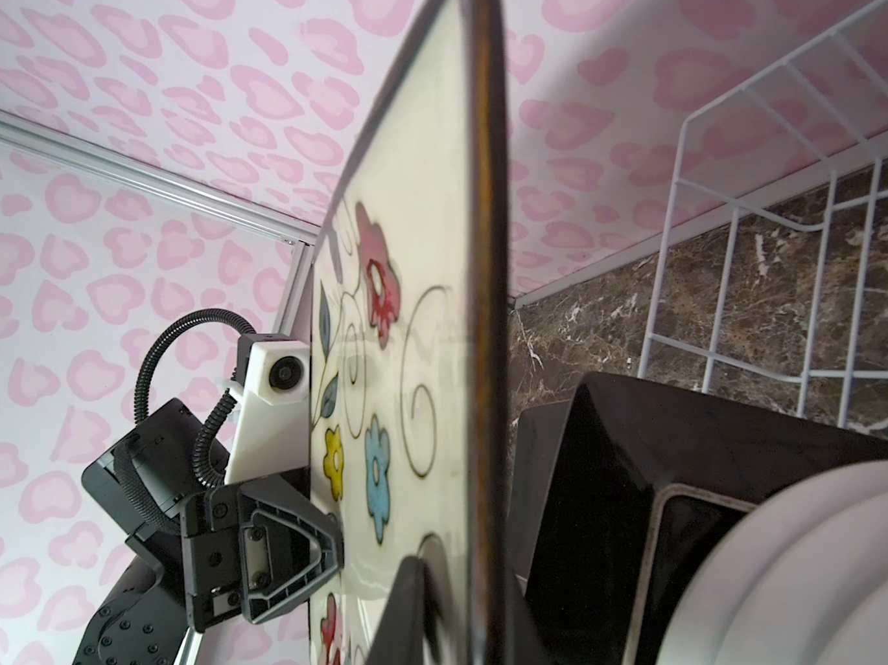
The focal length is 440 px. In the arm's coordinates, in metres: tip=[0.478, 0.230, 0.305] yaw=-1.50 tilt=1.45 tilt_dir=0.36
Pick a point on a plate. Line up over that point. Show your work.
Plate: at (424, 345)
Where the gripper would land: (828, 642)
Offset right in the picture ≈ 0.034 m, ignoring height (the point only appears left of the landing spot because of the viewpoint)
Offset up in the picture ≈ 0.029 m
Picture right, in the arm's axes = (cos(yaw), sin(yaw)) = (cos(-1.50), sin(-1.50)) = (0.071, -0.997)
Picture up, in the arm's axes = (-sin(yaw), cos(yaw)) = (0.997, 0.071)
Move = offset right × picture right + offset up × picture up = 0.034 × (0.071, -0.997) + 0.029 × (0.997, 0.071) = (0.031, -0.032) m
Target = tip + move = (0.478, 0.230) + (0.031, -0.032) = (0.509, 0.198) m
Distance to move = √(0.031² + (-0.032)²) = 0.045 m
Lined up before the move (within 0.02 m)? 0.045 ≥ 0.02, so no
